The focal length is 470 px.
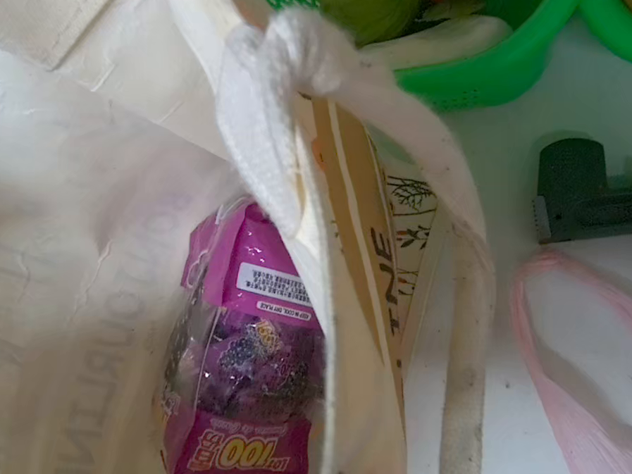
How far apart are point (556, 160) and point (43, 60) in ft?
0.916

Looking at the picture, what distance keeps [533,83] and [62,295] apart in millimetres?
325

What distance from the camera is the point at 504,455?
286 millimetres

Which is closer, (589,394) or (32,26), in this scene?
(32,26)

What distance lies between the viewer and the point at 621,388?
0.865 feet

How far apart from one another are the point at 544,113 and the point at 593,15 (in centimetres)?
9.7

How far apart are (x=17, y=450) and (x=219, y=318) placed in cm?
13.2

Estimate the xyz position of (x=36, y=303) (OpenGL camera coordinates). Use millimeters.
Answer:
(-157, -35, -268)

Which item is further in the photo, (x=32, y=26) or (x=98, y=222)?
(x=98, y=222)

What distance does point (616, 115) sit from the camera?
0.302 meters

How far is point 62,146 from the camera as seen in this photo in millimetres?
238

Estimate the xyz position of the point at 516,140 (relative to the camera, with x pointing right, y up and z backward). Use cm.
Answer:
(14.2, 6.3, -33.2)

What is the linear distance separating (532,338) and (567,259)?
0.051 m

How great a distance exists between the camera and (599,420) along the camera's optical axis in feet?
0.867

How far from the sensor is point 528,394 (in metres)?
0.288

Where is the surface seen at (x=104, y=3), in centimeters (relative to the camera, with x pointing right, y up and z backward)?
(-7.0, 7.3, -16.0)

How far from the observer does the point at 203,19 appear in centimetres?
12.2

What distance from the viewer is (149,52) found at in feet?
0.585

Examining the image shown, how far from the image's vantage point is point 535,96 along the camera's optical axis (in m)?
0.333

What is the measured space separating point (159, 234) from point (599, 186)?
0.876 feet
